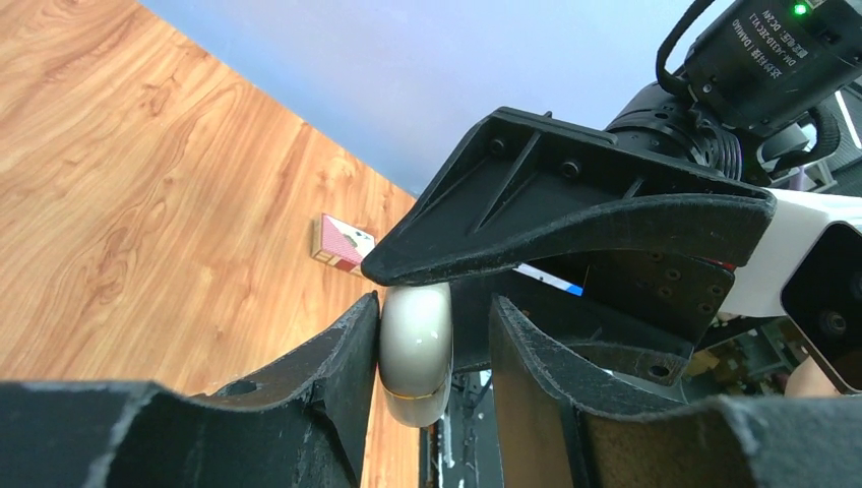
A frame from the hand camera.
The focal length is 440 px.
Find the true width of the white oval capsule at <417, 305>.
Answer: Approximately 2.2 centimetres
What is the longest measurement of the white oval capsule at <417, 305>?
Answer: Approximately 4.3 centimetres
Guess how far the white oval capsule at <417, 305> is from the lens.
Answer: Approximately 13.3 centimetres
